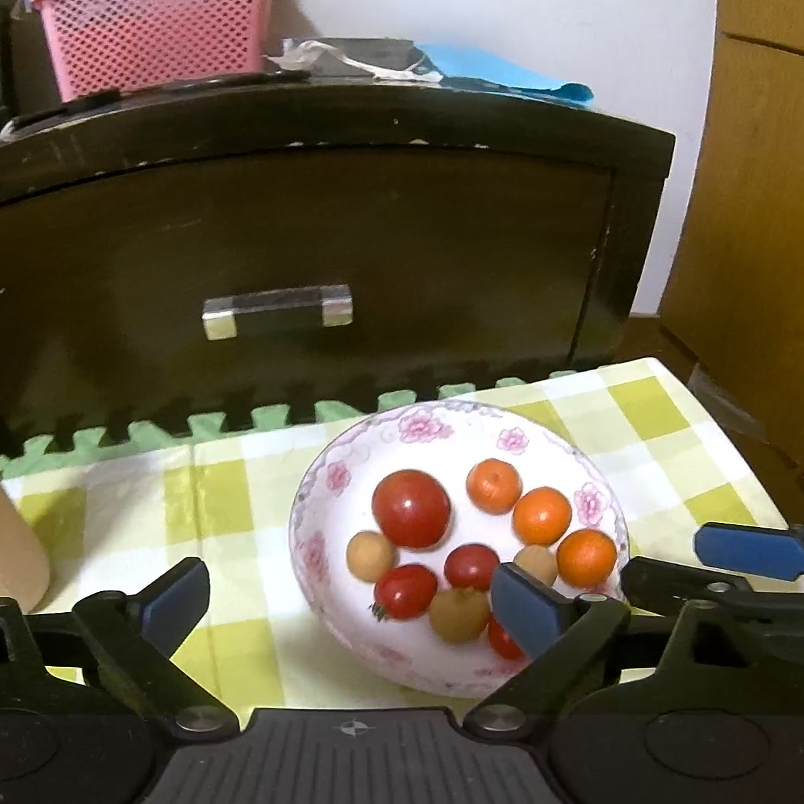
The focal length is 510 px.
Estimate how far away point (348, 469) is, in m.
0.299
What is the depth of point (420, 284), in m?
0.318
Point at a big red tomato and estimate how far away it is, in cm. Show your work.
Pixel: (409, 503)
Edge pixels: (371, 509), (450, 509)
Size in the image = 450 - 371 = 79 px
Physical size ~ 4.1 cm
Distance from the camera = focal length * physical size / size in the image = 510 * 4.1 / 79 = 26.5 cm
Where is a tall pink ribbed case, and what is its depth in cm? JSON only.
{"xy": [146, 58], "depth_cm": 34.2}
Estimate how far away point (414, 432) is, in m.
0.317
